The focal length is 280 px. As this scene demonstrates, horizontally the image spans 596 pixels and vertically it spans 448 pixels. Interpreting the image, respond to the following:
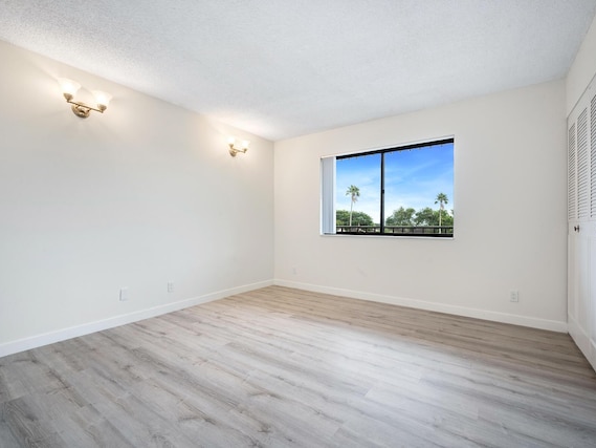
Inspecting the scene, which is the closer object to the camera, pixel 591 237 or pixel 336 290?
pixel 591 237

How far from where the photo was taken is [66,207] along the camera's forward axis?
2.68 m

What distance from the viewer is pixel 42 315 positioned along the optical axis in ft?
8.33

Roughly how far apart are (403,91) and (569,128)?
5.24 feet

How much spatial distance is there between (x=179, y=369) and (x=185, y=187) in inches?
90.3

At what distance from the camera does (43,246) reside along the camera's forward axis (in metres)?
2.54

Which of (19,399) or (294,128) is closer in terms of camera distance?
(19,399)

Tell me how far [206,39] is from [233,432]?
8.90 feet

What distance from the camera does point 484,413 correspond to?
5.30 feet

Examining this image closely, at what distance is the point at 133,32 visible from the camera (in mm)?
2206

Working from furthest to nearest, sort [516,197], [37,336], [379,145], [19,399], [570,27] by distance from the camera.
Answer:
[379,145]
[516,197]
[37,336]
[570,27]
[19,399]

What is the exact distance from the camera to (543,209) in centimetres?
290

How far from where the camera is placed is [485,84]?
2969 mm

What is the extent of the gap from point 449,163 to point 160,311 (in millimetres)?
4124

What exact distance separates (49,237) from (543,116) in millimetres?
4921

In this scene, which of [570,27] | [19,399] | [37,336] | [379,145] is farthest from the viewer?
[379,145]

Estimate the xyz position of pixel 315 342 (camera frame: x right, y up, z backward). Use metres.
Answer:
(0.17, -1.09, -2.61)

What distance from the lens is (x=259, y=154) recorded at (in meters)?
4.82

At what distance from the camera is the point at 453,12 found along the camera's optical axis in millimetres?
1961

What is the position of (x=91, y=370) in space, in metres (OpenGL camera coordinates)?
(-1.52, -1.08, -2.11)

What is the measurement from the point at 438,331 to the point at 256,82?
10.4 feet

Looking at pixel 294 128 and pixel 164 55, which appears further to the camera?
pixel 294 128

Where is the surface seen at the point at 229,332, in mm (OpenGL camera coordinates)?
(-682, -1085, -2866)
